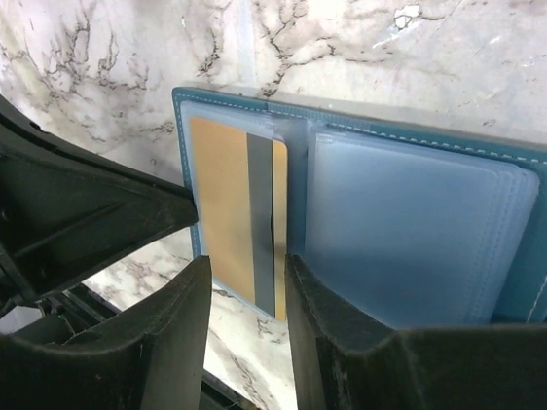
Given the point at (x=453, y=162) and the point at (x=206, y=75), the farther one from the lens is the point at (x=206, y=75).
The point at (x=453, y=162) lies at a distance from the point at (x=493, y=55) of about 3 centimetres.
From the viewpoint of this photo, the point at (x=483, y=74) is 10 centimetres away.
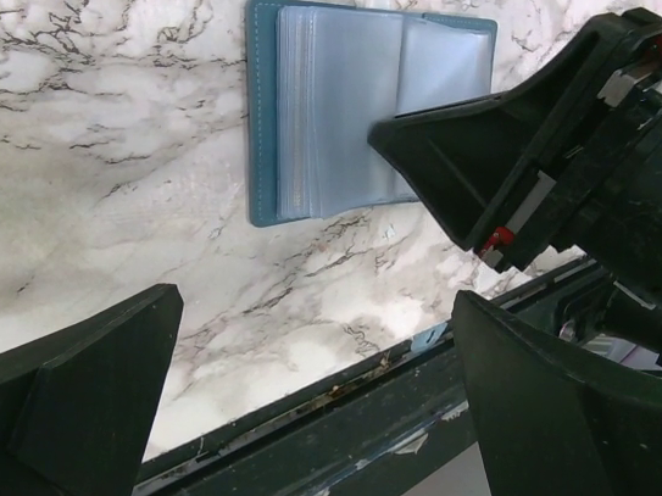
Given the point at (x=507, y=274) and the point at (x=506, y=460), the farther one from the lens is the point at (x=507, y=274).
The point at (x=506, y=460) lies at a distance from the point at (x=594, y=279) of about 44 centimetres.
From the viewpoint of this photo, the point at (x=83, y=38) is 17 centimetres away.
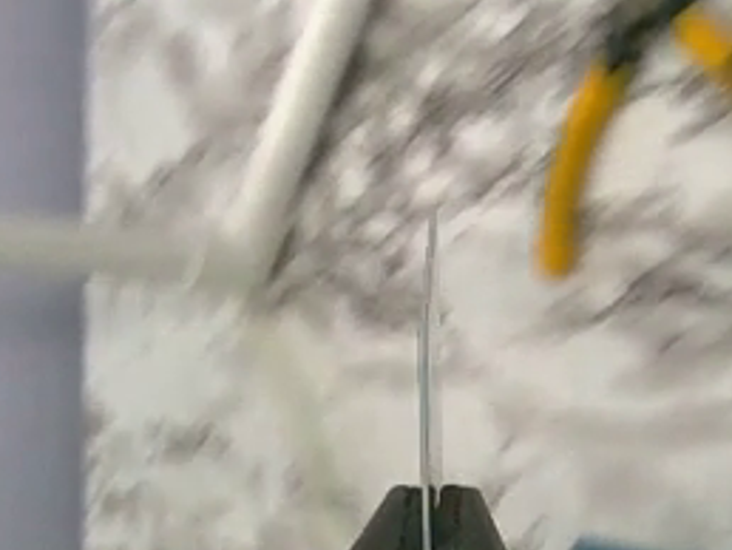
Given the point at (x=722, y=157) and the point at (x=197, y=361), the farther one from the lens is the point at (x=197, y=361).
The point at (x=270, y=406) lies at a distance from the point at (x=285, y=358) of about 3 centimetres.
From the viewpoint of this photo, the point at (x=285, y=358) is 57 centimetres away.
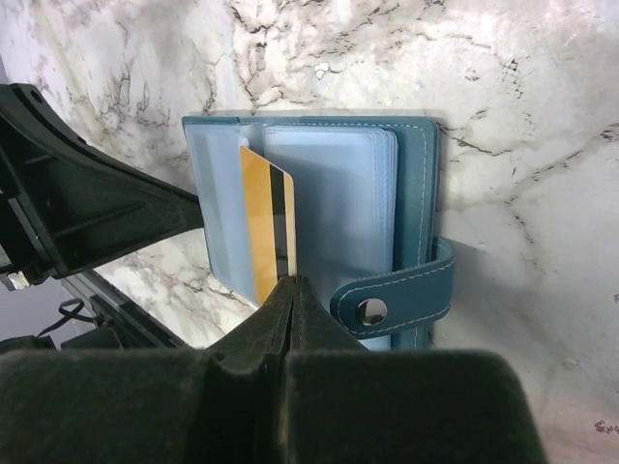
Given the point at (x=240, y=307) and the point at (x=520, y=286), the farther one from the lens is the point at (x=240, y=307).
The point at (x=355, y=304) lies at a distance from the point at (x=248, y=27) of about 14 centimetres.
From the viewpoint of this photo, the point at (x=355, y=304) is 11 centimetres away.
